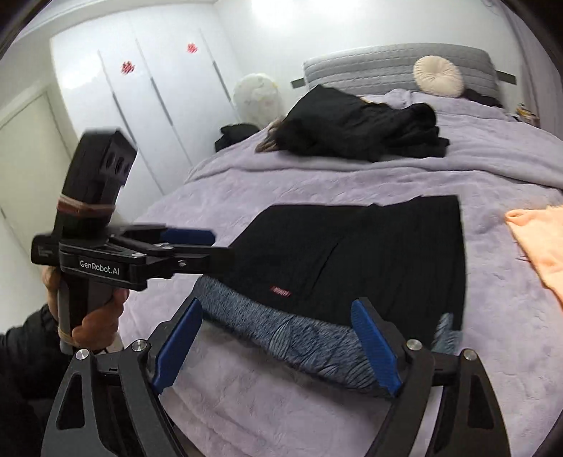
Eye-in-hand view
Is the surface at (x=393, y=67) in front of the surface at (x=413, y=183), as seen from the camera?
no
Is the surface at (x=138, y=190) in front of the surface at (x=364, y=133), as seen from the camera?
no
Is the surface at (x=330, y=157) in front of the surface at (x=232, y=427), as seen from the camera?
no
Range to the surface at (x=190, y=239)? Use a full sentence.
The image puts the surface at (x=190, y=239) at a depth of 20.8 centimetres.
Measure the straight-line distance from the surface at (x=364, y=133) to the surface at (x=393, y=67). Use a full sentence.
The direct distance between the surface at (x=364, y=133) and the surface at (x=393, y=67) works out to 143.3 centimetres.
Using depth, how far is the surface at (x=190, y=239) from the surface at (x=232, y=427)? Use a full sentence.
Measured in 3D, the distance from the surface at (x=190, y=239) to the surface at (x=232, y=427) is 19.1 centimetres.
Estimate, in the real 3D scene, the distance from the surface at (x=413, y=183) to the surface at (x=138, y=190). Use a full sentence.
Between the surface at (x=413, y=183) and the surface at (x=138, y=190), the distance is 176.8 centimetres.
